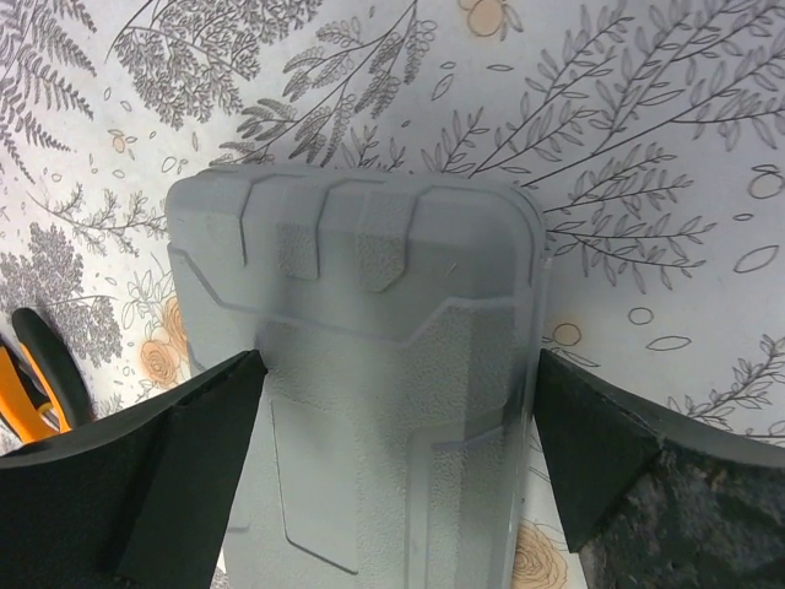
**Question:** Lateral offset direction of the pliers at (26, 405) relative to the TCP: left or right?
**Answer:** It's left for the pliers at (26, 405).

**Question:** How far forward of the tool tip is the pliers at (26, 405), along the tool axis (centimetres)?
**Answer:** That'd be 6.5 centimetres.

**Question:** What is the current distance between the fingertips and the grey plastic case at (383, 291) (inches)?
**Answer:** 1.5 inches in a straight line.

